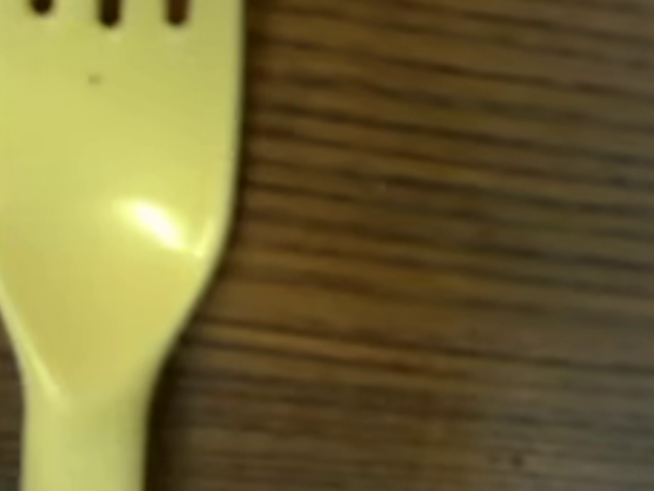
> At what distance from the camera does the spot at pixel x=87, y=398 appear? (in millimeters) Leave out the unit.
94
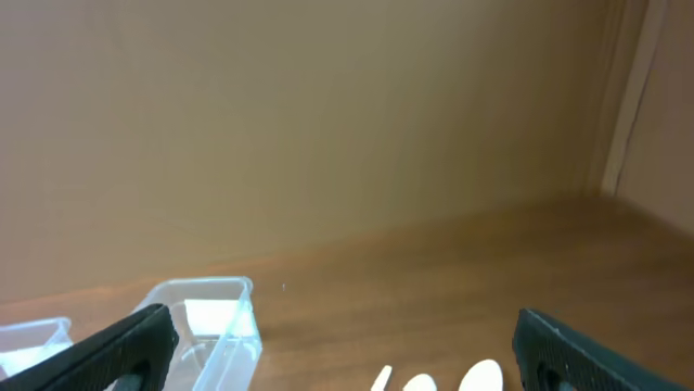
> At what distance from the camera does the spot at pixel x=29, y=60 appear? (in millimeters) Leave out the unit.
474
